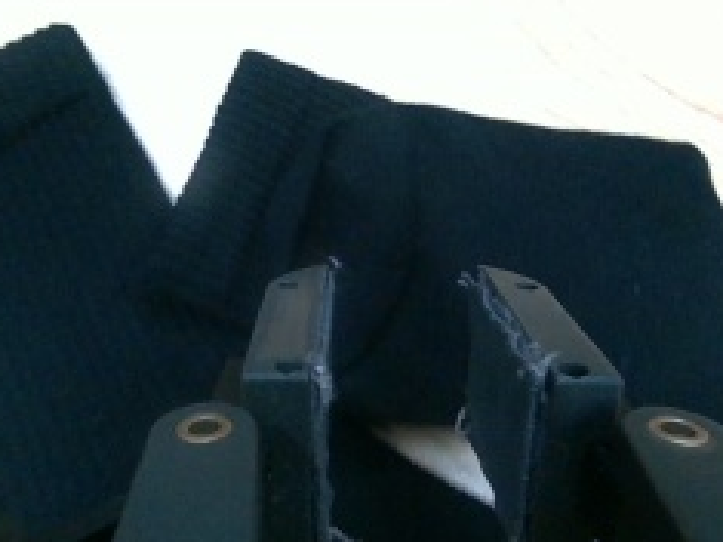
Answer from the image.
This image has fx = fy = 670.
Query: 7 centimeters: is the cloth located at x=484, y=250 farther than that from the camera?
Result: Yes.
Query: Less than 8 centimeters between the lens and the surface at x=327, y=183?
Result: No.
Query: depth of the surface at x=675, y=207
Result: 17.2 centimeters.
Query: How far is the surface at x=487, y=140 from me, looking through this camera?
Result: 17.0 centimeters.
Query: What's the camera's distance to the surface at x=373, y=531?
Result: 12.4 centimeters.
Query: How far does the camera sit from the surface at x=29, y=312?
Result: 14.1 centimeters.
